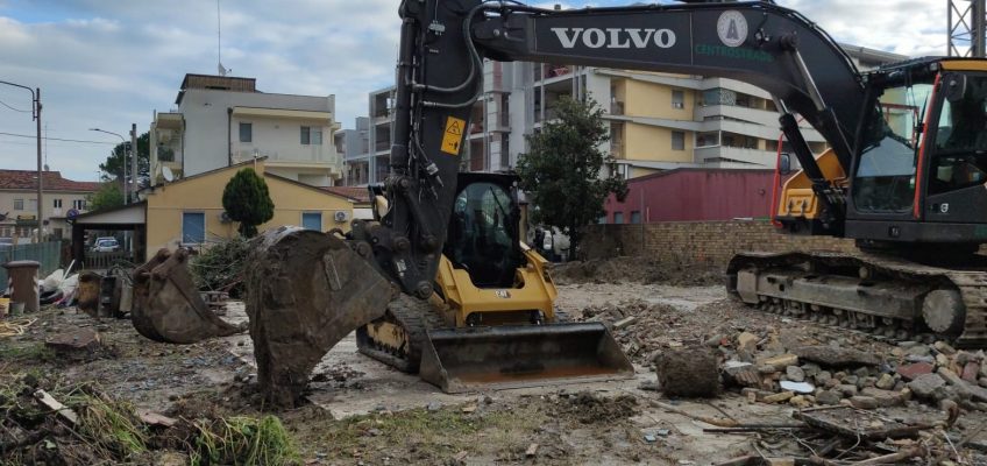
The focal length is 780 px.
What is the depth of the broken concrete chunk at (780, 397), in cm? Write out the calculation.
Edges: (759, 401), (796, 394)
True size ≈ 31.4 cm
Size in the image = √((796 - 759)² + (401 - 394)²) = 38 px
Depth = focal length · true size / size in the image = 780 · 31.4 / 38 = 644.5 cm
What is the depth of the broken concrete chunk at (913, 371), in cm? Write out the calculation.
Edges: (898, 373), (934, 365)
True size ≈ 33.0 cm
Size in the image = √((934 - 898)² + (373 - 365)²) = 37 px
Depth = focal length · true size / size in the image = 780 · 33.0 / 37 = 695.7 cm
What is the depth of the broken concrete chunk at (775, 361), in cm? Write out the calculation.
Edges: (758, 367), (797, 356)
True size ≈ 37.9 cm
Size in the image = √((797 - 758)² + (367 - 356)²) = 41 px
Depth = focal length · true size / size in the image = 780 · 37.9 / 41 = 721.0 cm
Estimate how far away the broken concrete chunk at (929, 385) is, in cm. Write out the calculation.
Edges: (908, 384), (945, 384)
True size ≈ 31.0 cm
Size in the image = 945 - 908 = 37 px
Depth = focal length · true size / size in the image = 780 · 31.0 / 37 = 653.5 cm
